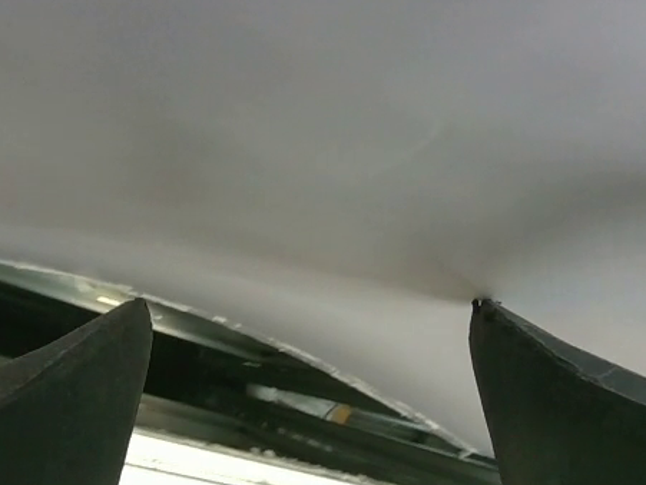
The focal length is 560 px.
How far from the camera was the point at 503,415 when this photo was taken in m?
0.123

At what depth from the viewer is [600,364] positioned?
100 mm

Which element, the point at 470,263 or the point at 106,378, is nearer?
the point at 106,378

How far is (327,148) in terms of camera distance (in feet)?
0.387

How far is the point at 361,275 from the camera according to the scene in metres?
0.153

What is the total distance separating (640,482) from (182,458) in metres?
0.307

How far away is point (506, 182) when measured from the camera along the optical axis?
0.117m

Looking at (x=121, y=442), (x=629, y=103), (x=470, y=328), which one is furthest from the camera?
(x=470, y=328)

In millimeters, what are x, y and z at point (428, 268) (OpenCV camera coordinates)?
(27, 7, 145)

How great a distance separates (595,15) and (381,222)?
63mm

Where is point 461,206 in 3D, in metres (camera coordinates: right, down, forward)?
(0.031, -0.008, 0.125)

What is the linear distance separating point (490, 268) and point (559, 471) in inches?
2.21

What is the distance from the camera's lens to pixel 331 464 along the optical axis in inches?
15.44

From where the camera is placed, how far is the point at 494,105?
10.3cm

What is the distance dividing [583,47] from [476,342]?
78mm

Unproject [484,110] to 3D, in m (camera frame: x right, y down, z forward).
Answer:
(0.030, -0.024, 0.104)

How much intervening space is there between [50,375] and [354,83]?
7.4 centimetres

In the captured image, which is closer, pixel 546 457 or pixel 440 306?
pixel 546 457

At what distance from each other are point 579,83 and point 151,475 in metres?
0.313

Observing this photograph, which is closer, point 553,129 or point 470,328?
point 553,129

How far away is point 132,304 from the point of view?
0.453 ft

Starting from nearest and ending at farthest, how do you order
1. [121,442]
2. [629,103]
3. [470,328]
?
1. [629,103]
2. [121,442]
3. [470,328]

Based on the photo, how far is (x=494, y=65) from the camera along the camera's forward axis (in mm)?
96
